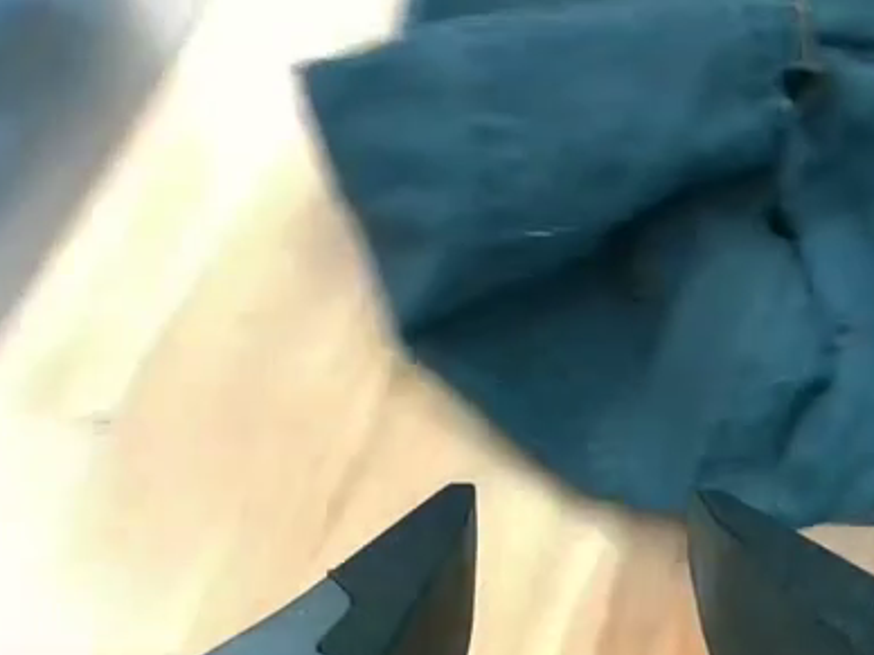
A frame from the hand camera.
* **EE-frame vertical error the fabric @ <757, 271>:** 2 centimetres up
* **L/R of the fabric @ <757, 271> w.r.t. gripper:** right
* **fingertips to the fabric @ <757, 271> along approach axis:** 9 centimetres
